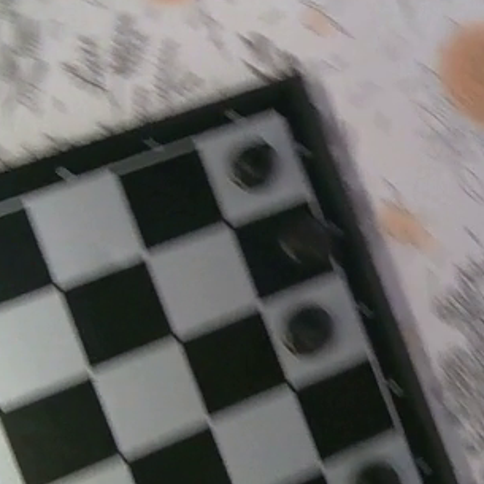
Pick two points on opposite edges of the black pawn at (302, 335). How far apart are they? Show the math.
Real size: about 2.0 cm
Edges: (289, 349), (327, 311)
Apparent size = sqrt((327 - 289)^2 + (349 - 311)^2) = 54 px
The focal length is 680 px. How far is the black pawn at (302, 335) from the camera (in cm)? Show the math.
Depth = focal length * real size / apparent size = 680 * 2.0 / 54 = 25.2 cm
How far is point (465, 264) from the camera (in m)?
0.284
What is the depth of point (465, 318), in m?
0.282
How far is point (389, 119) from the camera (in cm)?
28.1
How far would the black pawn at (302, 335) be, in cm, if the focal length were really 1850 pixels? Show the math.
Depth = focal length * real size / apparent size = 1850 * 2.0 / 54 = 68.5 cm
